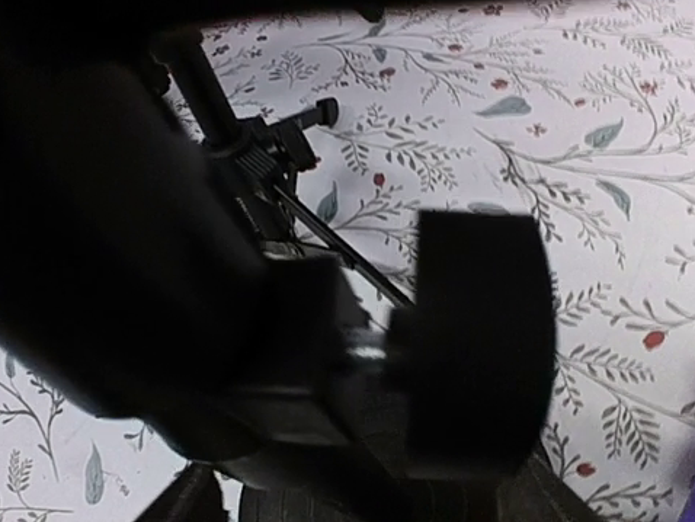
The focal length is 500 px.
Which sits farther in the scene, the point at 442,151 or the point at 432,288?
the point at 442,151

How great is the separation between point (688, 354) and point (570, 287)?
5.9 centimetres

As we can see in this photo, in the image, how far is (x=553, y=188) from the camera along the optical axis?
22.7cm

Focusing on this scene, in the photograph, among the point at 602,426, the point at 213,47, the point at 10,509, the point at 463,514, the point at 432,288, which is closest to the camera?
the point at 432,288

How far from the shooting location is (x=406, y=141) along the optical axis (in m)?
0.27

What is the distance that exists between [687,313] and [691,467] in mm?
65

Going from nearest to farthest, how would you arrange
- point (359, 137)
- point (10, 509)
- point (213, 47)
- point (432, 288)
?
point (432, 288) → point (10, 509) → point (359, 137) → point (213, 47)

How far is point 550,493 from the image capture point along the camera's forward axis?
0.245 feet

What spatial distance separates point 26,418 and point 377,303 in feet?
0.65

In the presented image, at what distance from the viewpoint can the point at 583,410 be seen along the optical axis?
0.17 m

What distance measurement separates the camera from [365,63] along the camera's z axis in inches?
13.03

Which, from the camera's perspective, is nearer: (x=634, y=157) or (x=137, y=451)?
(x=137, y=451)

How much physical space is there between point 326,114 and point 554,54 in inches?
6.27

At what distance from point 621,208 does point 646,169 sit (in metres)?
0.03

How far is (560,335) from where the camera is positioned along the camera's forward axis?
18.5cm

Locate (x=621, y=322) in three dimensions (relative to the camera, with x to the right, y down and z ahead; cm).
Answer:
(11.1, 2.6, 18.0)

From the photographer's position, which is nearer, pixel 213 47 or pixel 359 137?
pixel 359 137

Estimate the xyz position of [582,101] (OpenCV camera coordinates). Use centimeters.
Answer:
(13.9, -9.3, 25.9)

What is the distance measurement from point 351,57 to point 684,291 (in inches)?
10.63

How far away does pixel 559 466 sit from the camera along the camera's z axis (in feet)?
0.51

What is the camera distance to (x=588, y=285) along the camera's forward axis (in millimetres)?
194

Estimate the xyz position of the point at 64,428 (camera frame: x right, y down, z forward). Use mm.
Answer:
(-142, 86, 213)

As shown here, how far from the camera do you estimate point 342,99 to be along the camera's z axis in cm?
31.1
